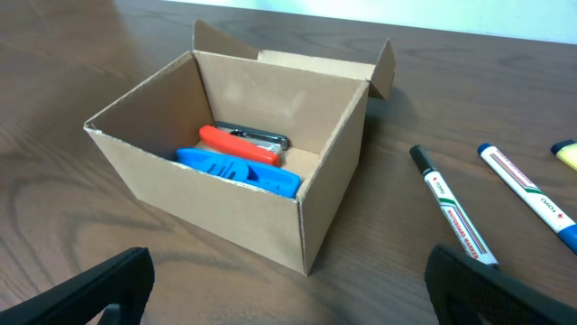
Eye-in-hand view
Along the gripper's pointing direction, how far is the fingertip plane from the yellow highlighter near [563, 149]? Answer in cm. The yellow highlighter near [563, 149]: 19.1 cm.
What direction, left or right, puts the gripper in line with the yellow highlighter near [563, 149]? Going by the photo, right.
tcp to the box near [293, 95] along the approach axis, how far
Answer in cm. The box near [293, 95]: 20.9 cm.
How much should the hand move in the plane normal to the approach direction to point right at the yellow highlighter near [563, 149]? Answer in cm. Shift 26.9 cm to the right and 3.5 cm down.
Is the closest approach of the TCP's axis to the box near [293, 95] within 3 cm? Yes.
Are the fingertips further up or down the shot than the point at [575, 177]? The fingertips are further down in the shot.
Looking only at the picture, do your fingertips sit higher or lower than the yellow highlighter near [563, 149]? In the picture, the fingertips appear lower than the yellow highlighter near [563, 149].
